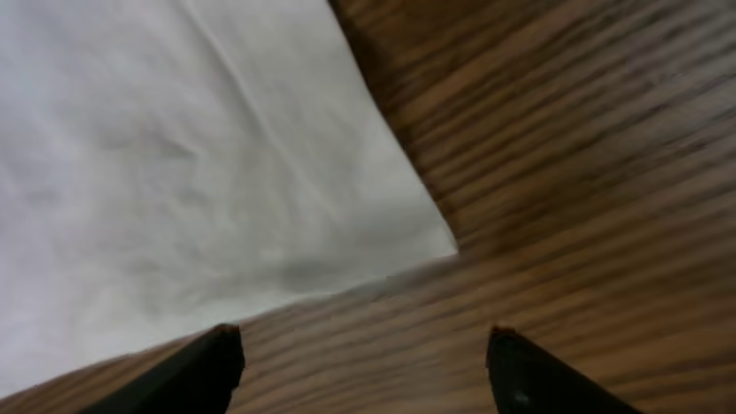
the point at 30,151 camera depth: 10.0 cm
the point at 468,231 camera distance: 9.9 cm
the point at 608,377 minus the point at 478,123 depth: 4.4 cm
the point at 98,100 depth estimate: 8.9 cm
spatial distance the point at 646,184 to the point at 478,123: 4.3 cm
the point at 580,258 camera distance: 10.0 cm
the point at 646,184 camera depth: 8.6 cm
